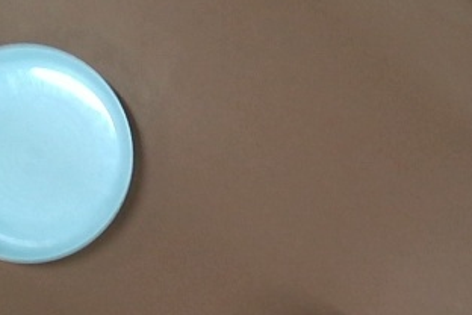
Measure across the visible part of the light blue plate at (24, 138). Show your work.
Real size ≈ 18.8 cm
Edges: (25, 44), (25, 262)
Size in pixels = 262 - 44 = 218 px
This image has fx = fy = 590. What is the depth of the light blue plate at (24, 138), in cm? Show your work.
Depth = focal length × real size / size in pixels = 590 × 18.8 / 218 = 50.9 cm
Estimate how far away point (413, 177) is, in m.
0.527
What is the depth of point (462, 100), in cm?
52.4
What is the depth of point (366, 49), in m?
0.521
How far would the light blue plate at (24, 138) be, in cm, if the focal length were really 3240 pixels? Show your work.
Depth = focal length × real size / size in pixels = 3240 × 18.8 / 218 = 279.4 cm
